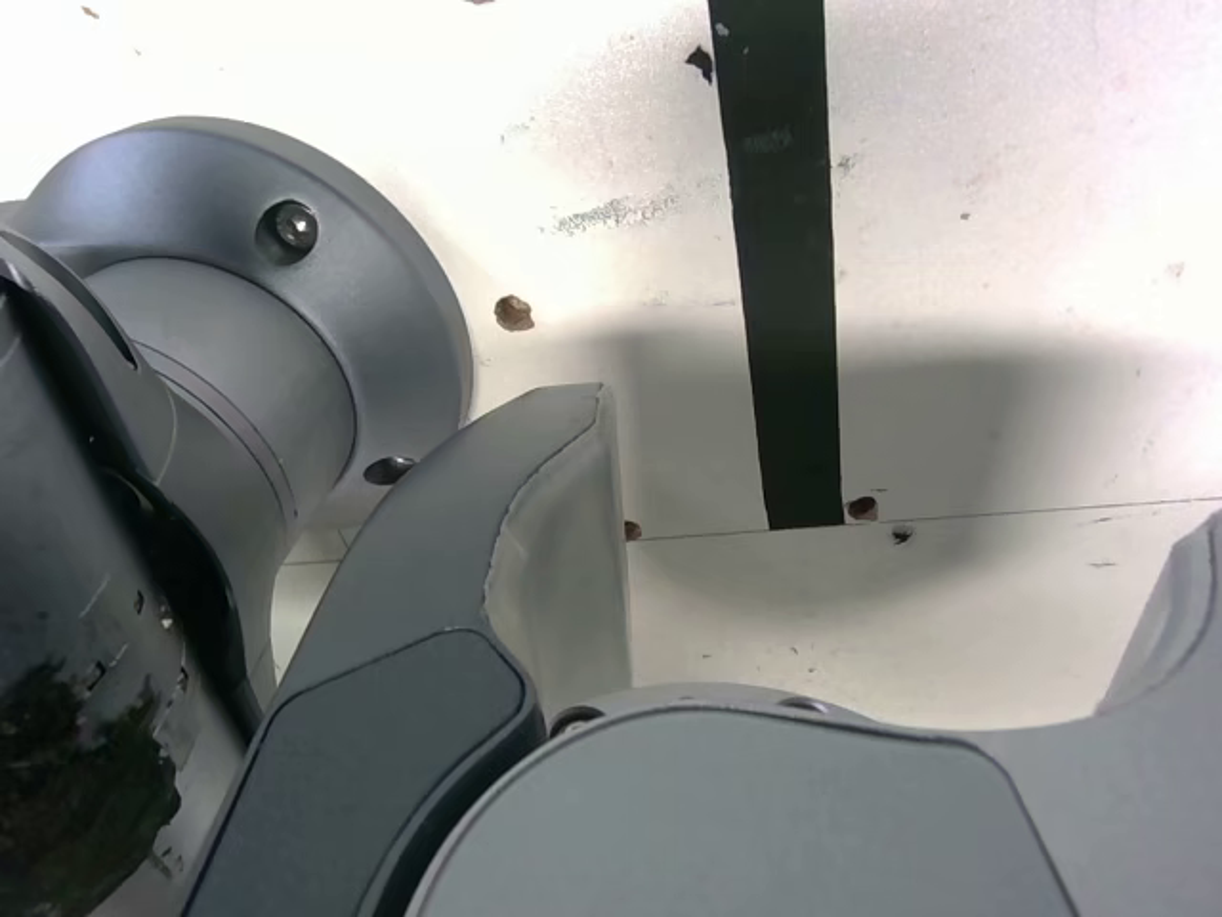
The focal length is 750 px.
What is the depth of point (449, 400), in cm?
17.8
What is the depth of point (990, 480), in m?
0.19
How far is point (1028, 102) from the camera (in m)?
0.14
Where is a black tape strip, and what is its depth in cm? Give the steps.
Position in the image: (787, 287)
Edge pixels: (739, 265), (832, 261)
Apparent span = sqrt((832 - 739)^2 + (265 - 261)^2) = 93 px
Real span ≈ 2.0 cm
Depth = focal length * real span / apparent span = 750 * 2.0 / 93 = 16.1 cm
